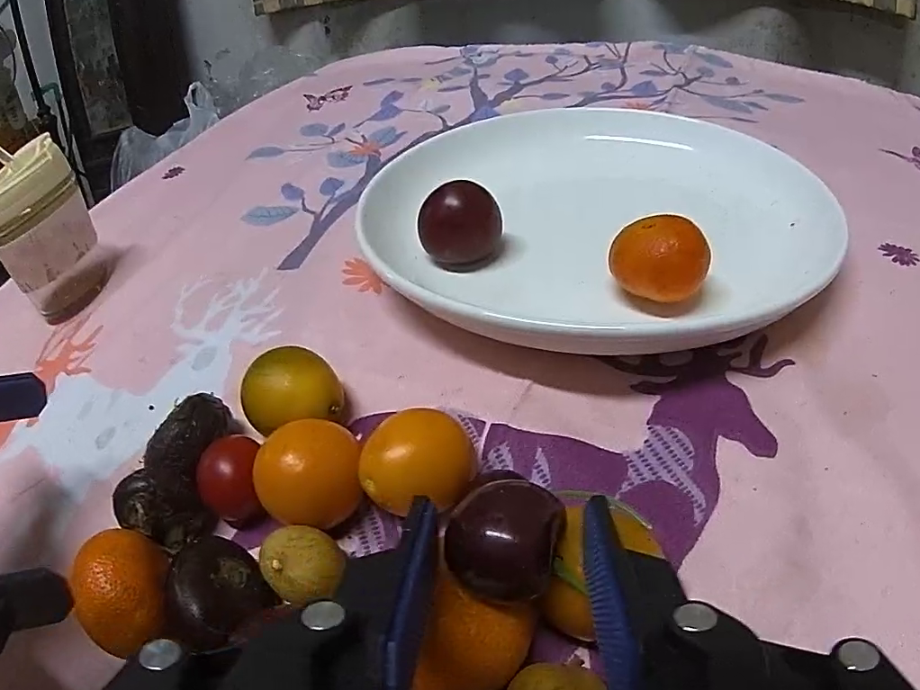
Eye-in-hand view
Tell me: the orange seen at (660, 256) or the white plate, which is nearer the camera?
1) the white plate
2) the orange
2)

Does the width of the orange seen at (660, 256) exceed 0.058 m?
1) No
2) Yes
1)

